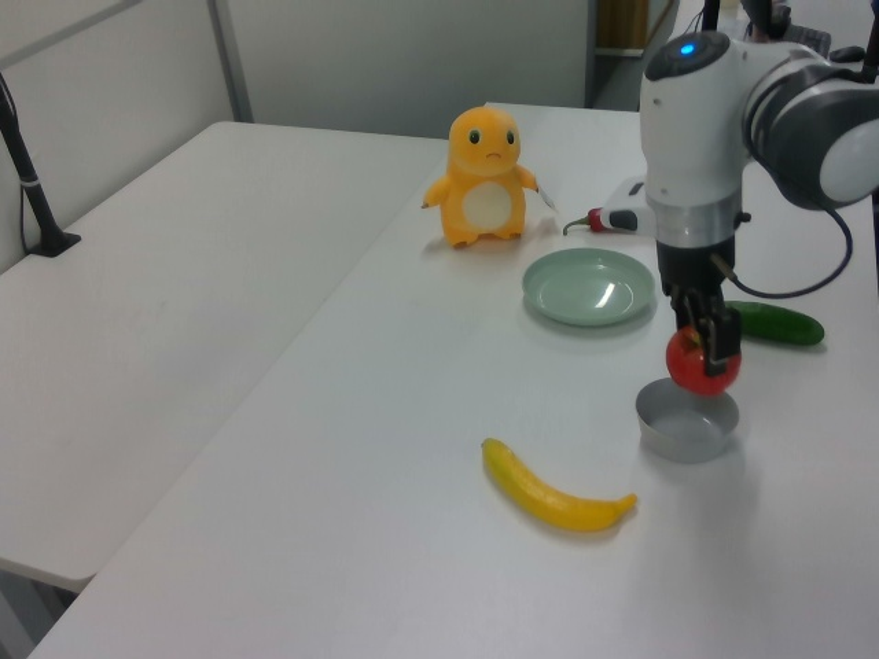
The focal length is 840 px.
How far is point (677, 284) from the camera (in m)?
0.837
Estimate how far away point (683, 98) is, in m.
0.697
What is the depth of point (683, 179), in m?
0.747
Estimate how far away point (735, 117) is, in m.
0.718
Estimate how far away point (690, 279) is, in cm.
82.4
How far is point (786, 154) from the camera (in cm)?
66.8
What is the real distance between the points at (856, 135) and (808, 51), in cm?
12.8
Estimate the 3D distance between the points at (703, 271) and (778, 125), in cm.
17.2
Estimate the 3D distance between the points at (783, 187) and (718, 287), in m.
0.153
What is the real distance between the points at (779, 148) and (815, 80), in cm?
6.4
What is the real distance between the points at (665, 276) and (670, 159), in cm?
14.8
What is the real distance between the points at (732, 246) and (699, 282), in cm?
4.6
